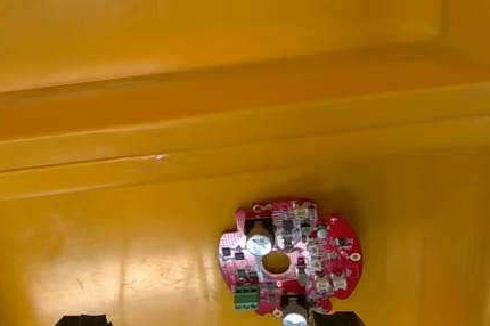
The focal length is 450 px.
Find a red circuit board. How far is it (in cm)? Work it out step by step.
Pixel: (320, 260)
Edge pixels: (219, 263), (361, 252)
Size in the image = sqrt((361 - 219)**2 + (263 - 252)**2) = 142 px
Actual size ~ 9.0 cm
Distance from the camera = focal length * actual size / size in the image = 450 * 9.0 / 142 = 28.5 cm
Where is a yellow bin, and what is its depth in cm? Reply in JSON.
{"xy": [137, 15], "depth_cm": 24.2}
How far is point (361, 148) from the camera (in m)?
0.201
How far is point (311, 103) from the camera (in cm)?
19.4
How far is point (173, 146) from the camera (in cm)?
20.0
